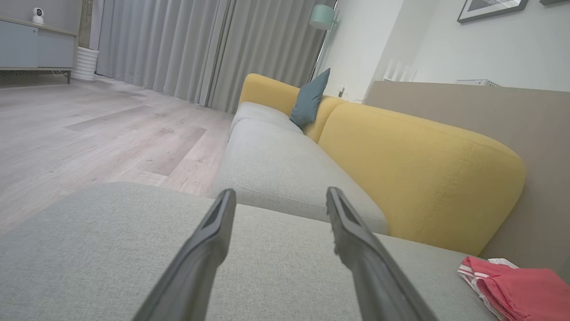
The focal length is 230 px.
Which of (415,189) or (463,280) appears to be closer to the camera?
(463,280)

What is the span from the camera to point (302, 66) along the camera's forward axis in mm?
3678

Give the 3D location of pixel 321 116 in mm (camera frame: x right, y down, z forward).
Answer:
(283, -339, 1826)

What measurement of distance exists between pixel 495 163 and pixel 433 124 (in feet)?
0.803

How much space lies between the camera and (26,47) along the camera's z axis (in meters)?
1.711

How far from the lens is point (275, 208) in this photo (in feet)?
2.113

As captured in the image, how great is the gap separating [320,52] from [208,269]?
3.995m

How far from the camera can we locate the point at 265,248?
0.351 metres

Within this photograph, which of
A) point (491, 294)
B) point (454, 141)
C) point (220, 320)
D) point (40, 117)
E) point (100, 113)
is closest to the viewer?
point (220, 320)

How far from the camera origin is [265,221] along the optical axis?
44.1 cm

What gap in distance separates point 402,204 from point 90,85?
3274 millimetres

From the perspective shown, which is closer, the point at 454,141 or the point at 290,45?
the point at 454,141

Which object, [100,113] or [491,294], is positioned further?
[100,113]

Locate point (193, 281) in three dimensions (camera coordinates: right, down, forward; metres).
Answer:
(-0.025, 0.033, 0.061)

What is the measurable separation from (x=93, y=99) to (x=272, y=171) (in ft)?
7.386

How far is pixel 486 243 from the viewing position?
76.4cm

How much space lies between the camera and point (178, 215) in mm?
372

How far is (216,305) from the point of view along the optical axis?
238 mm

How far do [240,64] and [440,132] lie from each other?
3277 mm

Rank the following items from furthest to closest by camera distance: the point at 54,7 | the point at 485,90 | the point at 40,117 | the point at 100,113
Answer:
the point at 54,7 > the point at 100,113 > the point at 40,117 > the point at 485,90

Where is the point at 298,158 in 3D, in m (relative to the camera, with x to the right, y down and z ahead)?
(0.055, -0.007, 0.954)

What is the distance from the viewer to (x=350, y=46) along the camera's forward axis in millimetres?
2541

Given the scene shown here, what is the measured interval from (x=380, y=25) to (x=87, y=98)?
266.6 centimetres
